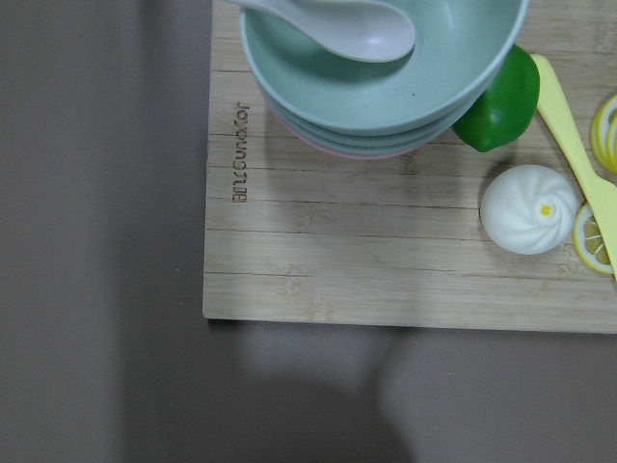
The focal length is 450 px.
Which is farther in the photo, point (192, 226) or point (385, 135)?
point (192, 226)

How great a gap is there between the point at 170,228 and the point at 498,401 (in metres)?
0.274

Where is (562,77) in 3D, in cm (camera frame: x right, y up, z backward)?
(18.0, 10.8, -31.6)

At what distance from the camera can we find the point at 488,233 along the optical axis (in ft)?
1.006

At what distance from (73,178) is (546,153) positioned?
0.344m

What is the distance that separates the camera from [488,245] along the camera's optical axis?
319 millimetres

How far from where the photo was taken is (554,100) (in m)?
0.309

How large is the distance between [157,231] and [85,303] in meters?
0.077

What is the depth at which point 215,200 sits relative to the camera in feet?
1.048

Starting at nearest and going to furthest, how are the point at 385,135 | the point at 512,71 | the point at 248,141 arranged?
the point at 385,135 < the point at 512,71 < the point at 248,141

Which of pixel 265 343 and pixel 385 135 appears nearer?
pixel 385 135

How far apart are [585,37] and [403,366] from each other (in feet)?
0.885

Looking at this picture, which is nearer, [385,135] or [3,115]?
[385,135]

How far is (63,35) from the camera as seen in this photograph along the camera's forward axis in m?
0.329

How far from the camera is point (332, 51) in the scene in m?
0.246

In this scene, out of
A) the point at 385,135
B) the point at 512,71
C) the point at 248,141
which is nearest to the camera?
the point at 385,135

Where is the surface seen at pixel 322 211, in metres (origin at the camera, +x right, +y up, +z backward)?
(0.009, 0.013, -0.319)

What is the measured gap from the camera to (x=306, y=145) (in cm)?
31.7

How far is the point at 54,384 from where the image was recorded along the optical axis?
13.14 inches

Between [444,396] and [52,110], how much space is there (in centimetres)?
35.9

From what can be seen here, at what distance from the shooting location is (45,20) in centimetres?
32.9

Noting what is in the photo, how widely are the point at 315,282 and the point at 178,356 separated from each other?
0.383 feet

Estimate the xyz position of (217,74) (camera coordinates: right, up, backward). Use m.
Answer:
(-0.065, 0.110, -0.315)
